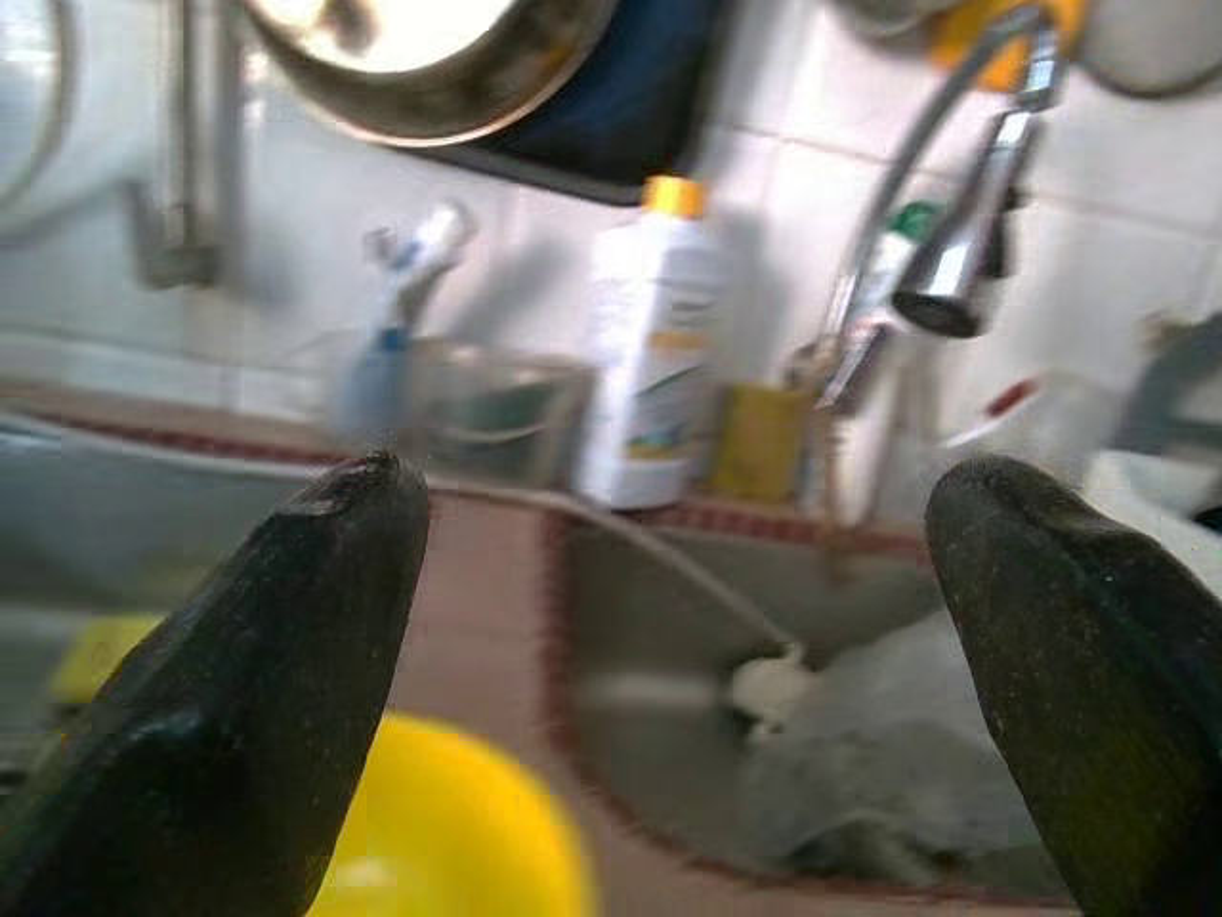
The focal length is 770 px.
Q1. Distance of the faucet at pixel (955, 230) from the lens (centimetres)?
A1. 38.4 centimetres.

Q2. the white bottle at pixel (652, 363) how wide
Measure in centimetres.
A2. 8.3 centimetres.

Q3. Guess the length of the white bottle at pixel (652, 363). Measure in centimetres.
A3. 22.9 centimetres.

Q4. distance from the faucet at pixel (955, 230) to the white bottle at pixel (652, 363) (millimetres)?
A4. 203 millimetres.

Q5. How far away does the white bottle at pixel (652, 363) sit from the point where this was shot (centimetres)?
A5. 51.5 centimetres.

